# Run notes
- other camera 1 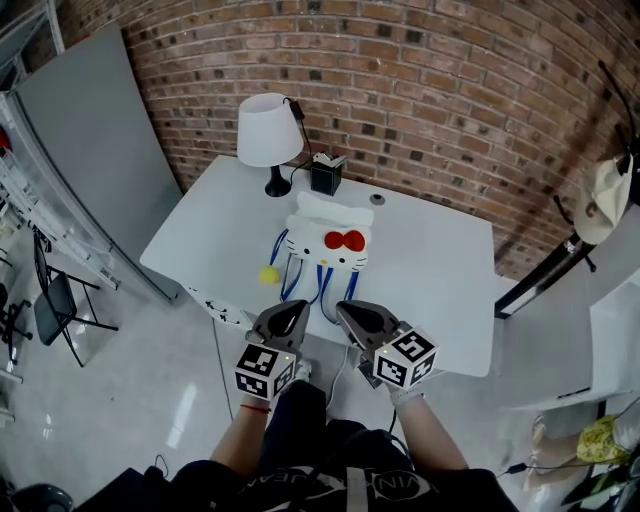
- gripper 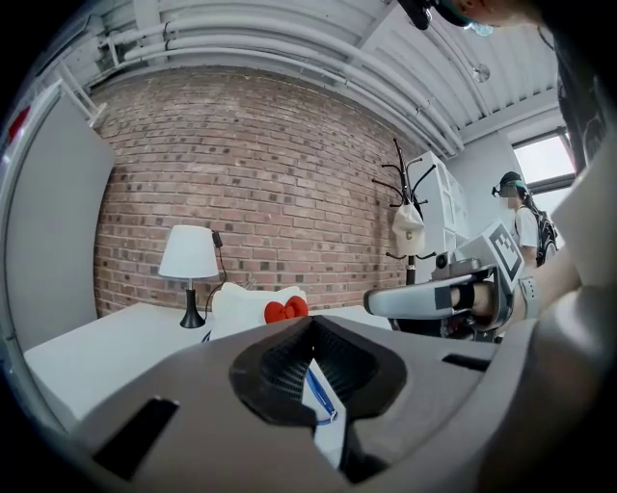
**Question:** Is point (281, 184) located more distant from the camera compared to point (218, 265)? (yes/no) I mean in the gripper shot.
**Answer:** Yes

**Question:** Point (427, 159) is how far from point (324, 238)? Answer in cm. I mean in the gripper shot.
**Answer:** 111.1

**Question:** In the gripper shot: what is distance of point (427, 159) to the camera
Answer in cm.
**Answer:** 89.7

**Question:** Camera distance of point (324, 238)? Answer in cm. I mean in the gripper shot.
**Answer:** 81.8

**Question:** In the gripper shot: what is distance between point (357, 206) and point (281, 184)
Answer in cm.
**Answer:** 50.7

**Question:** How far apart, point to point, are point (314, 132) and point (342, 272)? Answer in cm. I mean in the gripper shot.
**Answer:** 95.0

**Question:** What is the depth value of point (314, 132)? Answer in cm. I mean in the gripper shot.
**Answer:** 84.9

